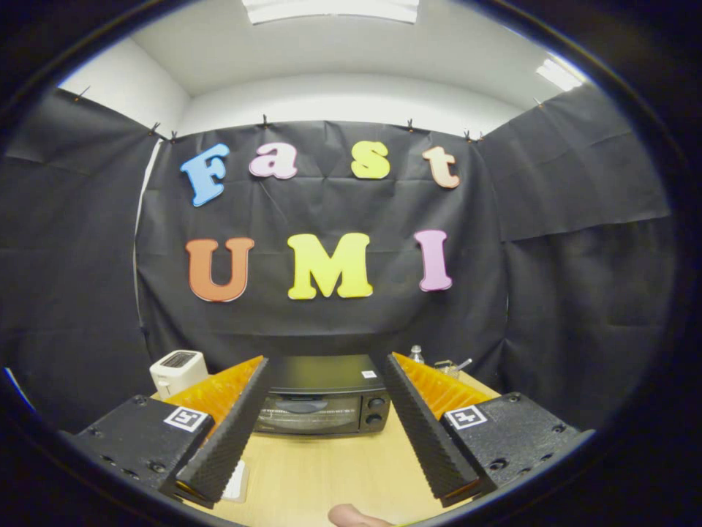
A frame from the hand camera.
What's the camera depth reading for the boxy black metal toaster oven at (322, 399)? Reply in plain English. The picture puts the boxy black metal toaster oven at (322, 399) at a depth of 0.406 metres.
Please tell me whether point (281, 436) or point (431, 259) is farther from the camera. Reply in plain English. Given point (281, 436) and point (431, 259), the farther one from the lens is point (431, 259).
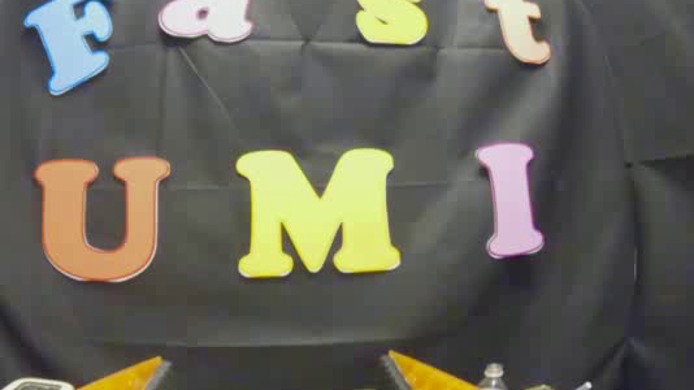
What's the camera depth reading for point (558, 21)? Reply in plain English. The picture puts point (558, 21) at a depth of 1.139 metres.
Please tell me whether point (21, 291) or point (108, 92) is farther from the camera. Reply in plain English. Given point (21, 291) and point (108, 92), the farther one from the lens is point (108, 92).
